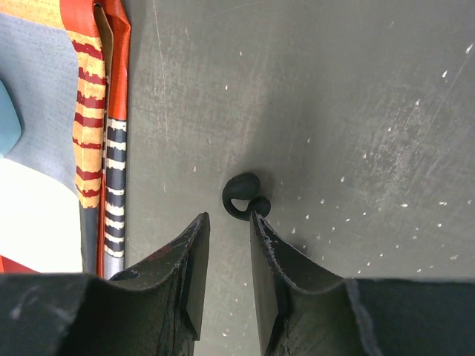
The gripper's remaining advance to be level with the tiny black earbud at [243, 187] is 13 millimeters.
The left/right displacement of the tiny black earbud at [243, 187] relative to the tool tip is 7 millimeters right.
